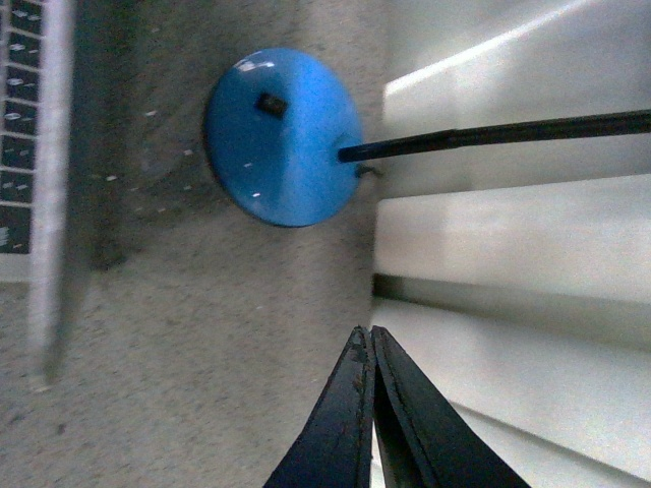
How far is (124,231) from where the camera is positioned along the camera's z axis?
26.2 cm

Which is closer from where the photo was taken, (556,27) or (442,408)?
(442,408)

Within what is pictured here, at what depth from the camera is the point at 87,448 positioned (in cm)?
25.3

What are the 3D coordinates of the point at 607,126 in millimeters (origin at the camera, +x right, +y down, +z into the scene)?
(122, -53, 173)

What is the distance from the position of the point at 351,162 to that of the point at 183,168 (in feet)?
0.414

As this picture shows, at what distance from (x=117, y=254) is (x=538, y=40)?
310 mm

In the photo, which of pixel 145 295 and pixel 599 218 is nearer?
pixel 599 218

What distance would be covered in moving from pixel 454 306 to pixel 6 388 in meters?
0.319

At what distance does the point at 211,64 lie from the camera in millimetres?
294

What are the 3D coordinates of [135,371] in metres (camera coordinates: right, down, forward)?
(-0.127, 0.082, 0.269)

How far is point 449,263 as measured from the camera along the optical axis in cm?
32.4

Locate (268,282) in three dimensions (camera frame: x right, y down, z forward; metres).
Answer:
(-0.047, 0.026, 0.325)

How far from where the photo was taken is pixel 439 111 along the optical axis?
345 millimetres

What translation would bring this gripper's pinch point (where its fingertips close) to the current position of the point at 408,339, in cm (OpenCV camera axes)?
(6.3, 5.6, 25.0)

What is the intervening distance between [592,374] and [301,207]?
22.3 centimetres

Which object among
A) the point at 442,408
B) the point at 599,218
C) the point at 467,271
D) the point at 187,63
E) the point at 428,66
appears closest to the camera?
the point at 442,408

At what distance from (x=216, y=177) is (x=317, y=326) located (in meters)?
0.153

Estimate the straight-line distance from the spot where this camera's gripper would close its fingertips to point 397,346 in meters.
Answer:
0.014

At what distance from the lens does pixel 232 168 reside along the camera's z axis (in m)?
0.294

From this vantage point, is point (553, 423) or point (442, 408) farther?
point (553, 423)

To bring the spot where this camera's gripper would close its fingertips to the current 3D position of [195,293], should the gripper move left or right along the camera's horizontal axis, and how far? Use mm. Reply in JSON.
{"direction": "left", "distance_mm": 102}

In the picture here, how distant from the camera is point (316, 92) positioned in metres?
0.321

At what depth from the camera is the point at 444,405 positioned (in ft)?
0.235

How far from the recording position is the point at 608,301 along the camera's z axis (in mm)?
237

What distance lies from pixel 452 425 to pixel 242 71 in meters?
0.291

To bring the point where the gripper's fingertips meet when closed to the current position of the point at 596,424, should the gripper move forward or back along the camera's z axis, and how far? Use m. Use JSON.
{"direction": "forward", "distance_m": 0.115}

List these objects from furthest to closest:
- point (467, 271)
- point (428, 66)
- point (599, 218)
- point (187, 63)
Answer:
1. point (428, 66)
2. point (467, 271)
3. point (187, 63)
4. point (599, 218)
